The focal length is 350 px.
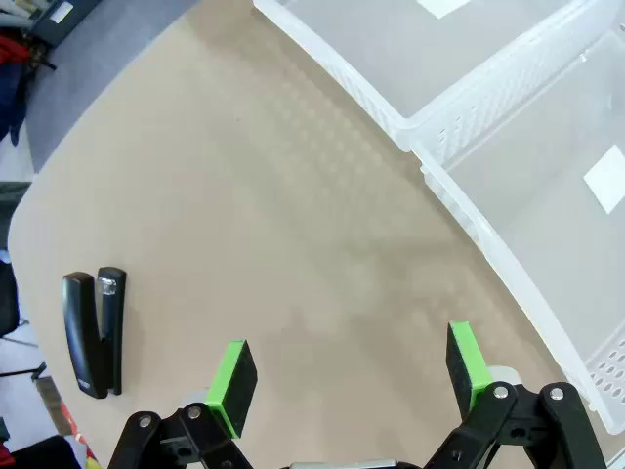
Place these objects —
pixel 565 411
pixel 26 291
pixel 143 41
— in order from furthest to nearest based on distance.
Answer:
pixel 143 41, pixel 26 291, pixel 565 411

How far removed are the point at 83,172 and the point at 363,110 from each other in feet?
0.964

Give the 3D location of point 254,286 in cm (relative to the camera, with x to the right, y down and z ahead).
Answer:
(-4.4, 3.5, 26.1)

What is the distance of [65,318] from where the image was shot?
0.242m

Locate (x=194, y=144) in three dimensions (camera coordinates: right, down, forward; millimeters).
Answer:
(-102, -83, 287)

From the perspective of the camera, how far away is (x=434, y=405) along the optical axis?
0.222m

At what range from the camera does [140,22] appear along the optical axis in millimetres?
1565

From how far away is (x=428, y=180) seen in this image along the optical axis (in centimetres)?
20.9

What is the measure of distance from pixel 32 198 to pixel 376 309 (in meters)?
0.421

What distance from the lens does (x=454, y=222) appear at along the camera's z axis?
0.232 meters

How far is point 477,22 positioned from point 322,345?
0.291m

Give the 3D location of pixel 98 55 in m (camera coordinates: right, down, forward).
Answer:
(-1.269, -1.089, 1.614)

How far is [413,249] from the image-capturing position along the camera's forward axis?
0.237 metres

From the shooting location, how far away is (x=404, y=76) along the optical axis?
249mm

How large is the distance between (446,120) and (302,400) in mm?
212

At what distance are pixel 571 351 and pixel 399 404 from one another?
0.416ft

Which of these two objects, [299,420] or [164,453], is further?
[299,420]

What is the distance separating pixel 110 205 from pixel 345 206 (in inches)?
8.89

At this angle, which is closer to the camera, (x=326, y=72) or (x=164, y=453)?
(x=164, y=453)

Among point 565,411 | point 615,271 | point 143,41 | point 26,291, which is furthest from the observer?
point 143,41

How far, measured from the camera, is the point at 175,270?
279 millimetres

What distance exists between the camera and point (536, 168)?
0.719ft

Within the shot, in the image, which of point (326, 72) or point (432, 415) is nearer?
point (432, 415)
